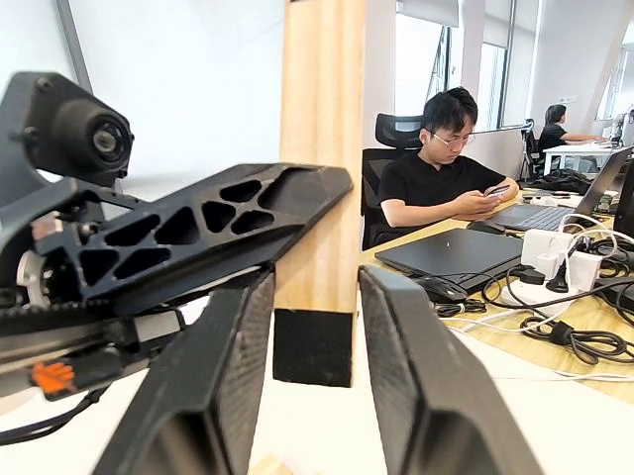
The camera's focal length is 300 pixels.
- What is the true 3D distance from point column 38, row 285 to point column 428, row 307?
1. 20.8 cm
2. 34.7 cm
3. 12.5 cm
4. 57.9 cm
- 3
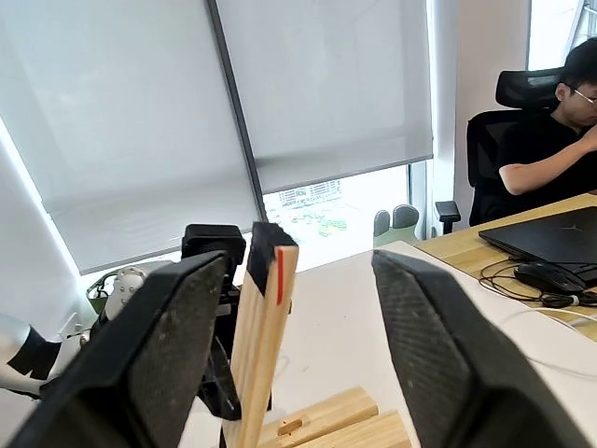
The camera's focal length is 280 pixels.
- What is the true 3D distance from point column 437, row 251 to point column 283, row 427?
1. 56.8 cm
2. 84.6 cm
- 1
